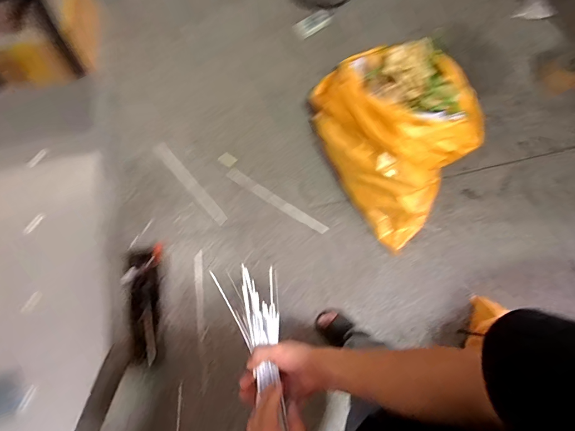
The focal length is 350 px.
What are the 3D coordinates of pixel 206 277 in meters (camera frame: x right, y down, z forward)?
(-0.320, 0.240, 1.377)

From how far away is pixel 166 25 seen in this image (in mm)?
1939

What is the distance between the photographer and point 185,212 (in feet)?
4.966

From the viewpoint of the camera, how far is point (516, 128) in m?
1.652

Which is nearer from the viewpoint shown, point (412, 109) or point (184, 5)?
point (412, 109)

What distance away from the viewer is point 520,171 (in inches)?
64.33

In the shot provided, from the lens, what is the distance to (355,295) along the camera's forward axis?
1416 mm

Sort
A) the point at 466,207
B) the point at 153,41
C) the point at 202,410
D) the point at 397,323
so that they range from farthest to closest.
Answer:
1. the point at 153,41
2. the point at 466,207
3. the point at 397,323
4. the point at 202,410

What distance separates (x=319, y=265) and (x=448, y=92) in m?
0.932

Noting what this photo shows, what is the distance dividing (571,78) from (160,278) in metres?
1.953

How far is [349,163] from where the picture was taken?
1.503 meters

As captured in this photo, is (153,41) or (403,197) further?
(153,41)

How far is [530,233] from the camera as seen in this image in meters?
1.540

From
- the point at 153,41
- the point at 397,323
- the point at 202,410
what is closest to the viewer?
the point at 202,410

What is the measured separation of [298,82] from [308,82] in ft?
0.195

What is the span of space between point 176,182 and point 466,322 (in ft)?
4.211

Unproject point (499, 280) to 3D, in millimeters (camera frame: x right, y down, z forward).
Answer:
(840, 257, 1475)

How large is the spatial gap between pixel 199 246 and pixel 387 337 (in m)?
0.811

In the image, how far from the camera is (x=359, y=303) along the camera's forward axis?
1.409 metres

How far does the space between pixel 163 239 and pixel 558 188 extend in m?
1.720

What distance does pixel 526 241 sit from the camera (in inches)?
60.09

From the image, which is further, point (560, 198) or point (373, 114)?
point (560, 198)

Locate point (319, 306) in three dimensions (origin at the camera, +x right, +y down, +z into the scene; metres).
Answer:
(0.119, 0.348, 1.393)
